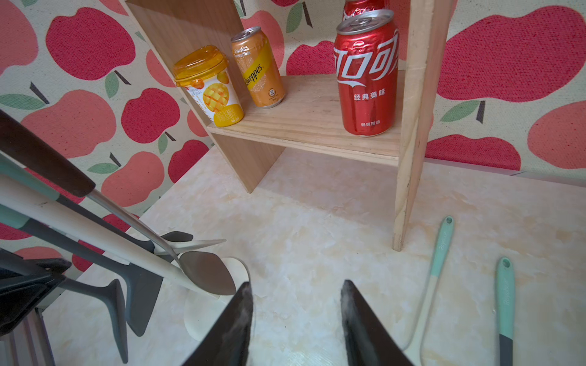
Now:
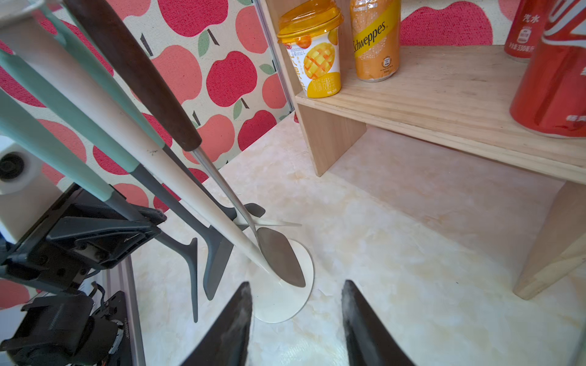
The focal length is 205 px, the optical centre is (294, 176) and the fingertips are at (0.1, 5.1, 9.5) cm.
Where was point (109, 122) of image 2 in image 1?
out of view
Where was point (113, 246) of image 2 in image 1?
[10, 308]
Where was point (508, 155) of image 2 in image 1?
[344, 152]
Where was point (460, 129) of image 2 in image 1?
[318, 139]
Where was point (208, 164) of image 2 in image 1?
[110, 205]
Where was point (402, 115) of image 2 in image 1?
[284, 133]
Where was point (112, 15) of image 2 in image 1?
out of view
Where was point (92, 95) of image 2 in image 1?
out of view
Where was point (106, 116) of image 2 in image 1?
out of view
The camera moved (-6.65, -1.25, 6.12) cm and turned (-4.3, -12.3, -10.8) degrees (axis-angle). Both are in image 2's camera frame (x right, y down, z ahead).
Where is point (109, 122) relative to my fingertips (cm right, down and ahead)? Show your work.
In image 1: out of view, so can't triangulate
Depth by eye ≈ 13.7 cm
Right of the camera ≈ -12.4 cm
Down from the camera ≈ -3.4 cm
Offset = (right, down, depth) - fingertips = (-12.4, -3.4, 13.7) - (0.1, 5.1, 9.5) = (-12.5, -8.5, 4.2) cm
Between the fingers? no
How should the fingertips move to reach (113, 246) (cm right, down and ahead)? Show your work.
In image 1: (10, 308)
Lens distortion: small, but non-square pixels can throw off triangulation
Depth by eye ≈ 20.7 cm
Right of the camera ≈ -18.3 cm
Down from the camera ≈ 6.7 cm
Offset = (right, down, depth) - fingertips = (-18.3, 6.7, 20.7) - (0.1, 5.1, 9.5) = (-18.4, 1.6, 11.2) cm
Between the fingers? no
